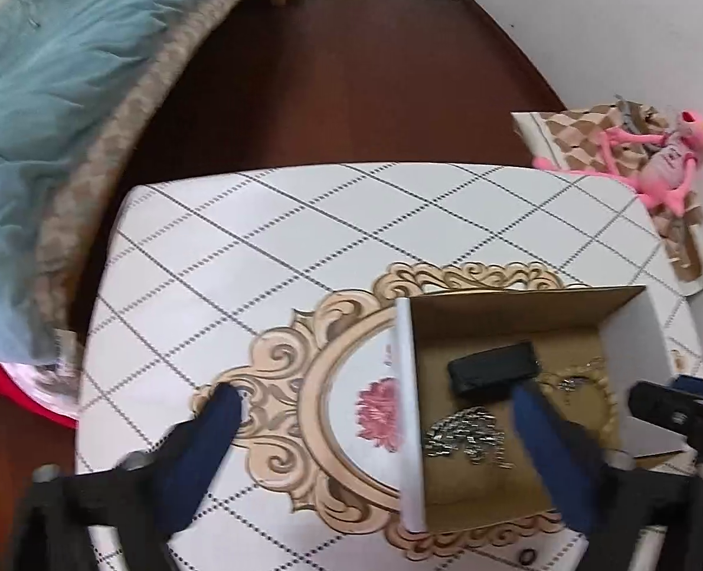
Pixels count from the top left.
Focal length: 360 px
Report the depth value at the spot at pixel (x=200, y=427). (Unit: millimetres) around 82 millimetres
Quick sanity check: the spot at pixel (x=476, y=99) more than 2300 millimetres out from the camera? nope
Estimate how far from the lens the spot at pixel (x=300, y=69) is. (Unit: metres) around 1.204 metres
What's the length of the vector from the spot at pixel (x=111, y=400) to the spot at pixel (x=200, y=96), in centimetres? around 126.8 centimetres
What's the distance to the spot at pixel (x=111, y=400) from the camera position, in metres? around 0.230 metres
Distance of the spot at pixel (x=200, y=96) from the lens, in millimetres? around 1142 millimetres
